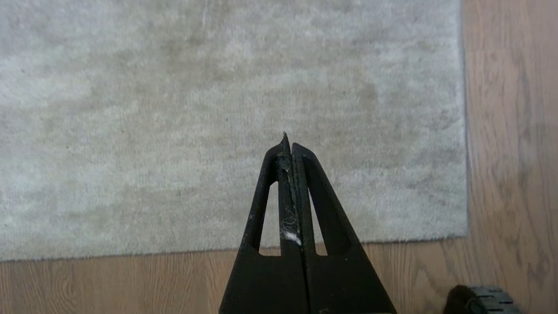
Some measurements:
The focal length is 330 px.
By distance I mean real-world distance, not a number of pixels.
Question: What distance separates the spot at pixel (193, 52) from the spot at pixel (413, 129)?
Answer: Best guess: 43.3 cm.

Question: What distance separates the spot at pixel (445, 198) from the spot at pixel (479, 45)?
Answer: Best guess: 29.1 cm.

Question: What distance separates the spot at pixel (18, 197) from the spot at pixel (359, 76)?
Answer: Best guess: 69.7 cm.

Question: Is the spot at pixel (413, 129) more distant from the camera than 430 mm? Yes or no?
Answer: yes

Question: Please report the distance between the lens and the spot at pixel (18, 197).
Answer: Depth: 61.4 cm.

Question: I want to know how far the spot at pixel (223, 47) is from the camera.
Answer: Around 62.5 cm.

